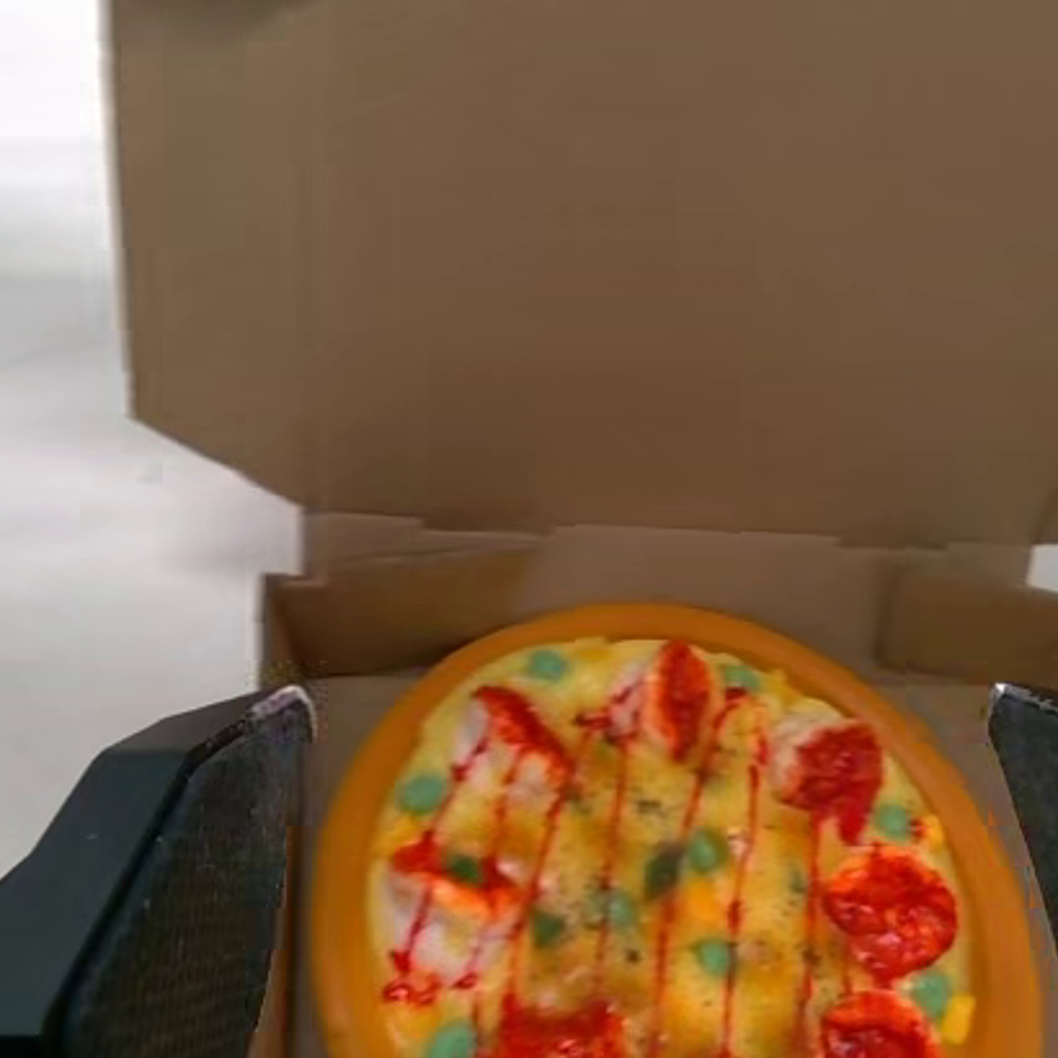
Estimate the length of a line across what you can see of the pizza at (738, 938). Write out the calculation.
Actual span ~ 14.0 cm
Edge pixels: (372, 938), (968, 938)
Span in pixels = 968 - 372 = 596 px
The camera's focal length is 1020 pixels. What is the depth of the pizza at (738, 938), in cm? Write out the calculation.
Depth = focal length * actual span / span in pixels = 1020 * 14.0 / 596 = 24.0 cm
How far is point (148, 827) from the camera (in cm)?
6.8
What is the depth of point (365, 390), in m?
0.25
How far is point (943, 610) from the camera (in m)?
0.30
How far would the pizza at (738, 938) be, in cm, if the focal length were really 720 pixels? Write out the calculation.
Depth = focal length * actual span / span in pixels = 720 * 14.0 / 596 = 16.9 cm
